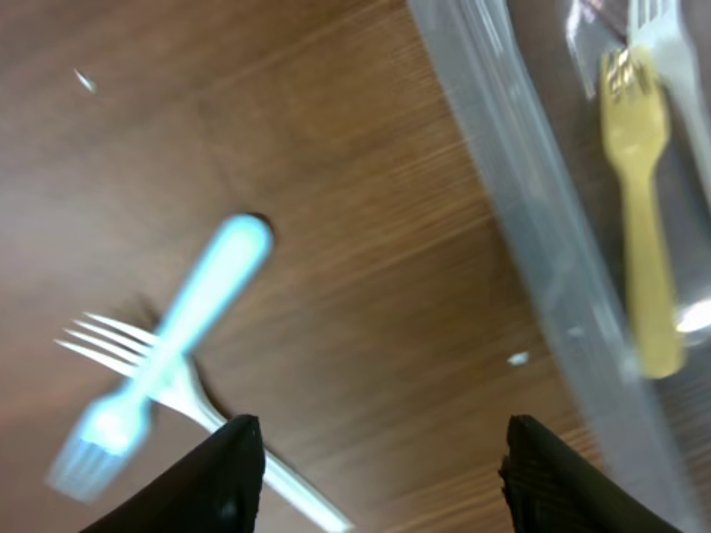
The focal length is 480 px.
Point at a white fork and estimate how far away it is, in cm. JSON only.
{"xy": [129, 342], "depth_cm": 23.0}
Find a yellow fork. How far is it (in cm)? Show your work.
Pixel: (636, 131)
Edges: (630, 51), (653, 376)
Apparent size = sqrt((653 - 630)**2 + (376 - 51)**2) = 326 px
Actual size ~ 16.4 cm
Depth = focal length * actual size / apparent size = 480 * 16.4 / 326 = 24.1 cm
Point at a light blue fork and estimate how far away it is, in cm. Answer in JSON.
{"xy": [110, 431], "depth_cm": 23.8}
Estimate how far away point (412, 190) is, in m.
0.227
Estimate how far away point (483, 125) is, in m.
0.223
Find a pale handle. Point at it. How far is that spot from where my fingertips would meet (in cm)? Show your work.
Where the fingertips would meet: pixel (383, 437), depth ~ 9.5 cm
Pale handle: pixel (649, 276), depth ~ 24.3 cm
Forward = object depth - fingertip depth = 24.3 - 9.5 = 14.8 cm
Right of the fingertips ~ 13.3 cm
Down from the fingertips ~ -2.9 cm
Total distance = sqrt(forward**2 + right**2 + down**2) = sqrt(14.8**2 + 13.3**2 + (-2.9)**2) = 20.1 cm
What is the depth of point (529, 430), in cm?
8.5
